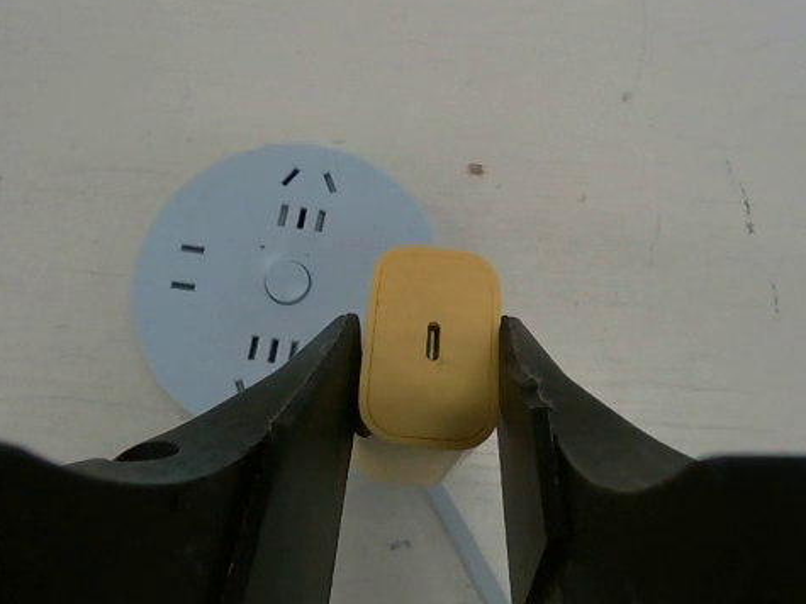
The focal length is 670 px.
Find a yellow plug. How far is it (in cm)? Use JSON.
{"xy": [430, 370], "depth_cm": 12.9}
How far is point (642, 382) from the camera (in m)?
0.244
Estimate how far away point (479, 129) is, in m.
0.269
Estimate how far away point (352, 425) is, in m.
0.134
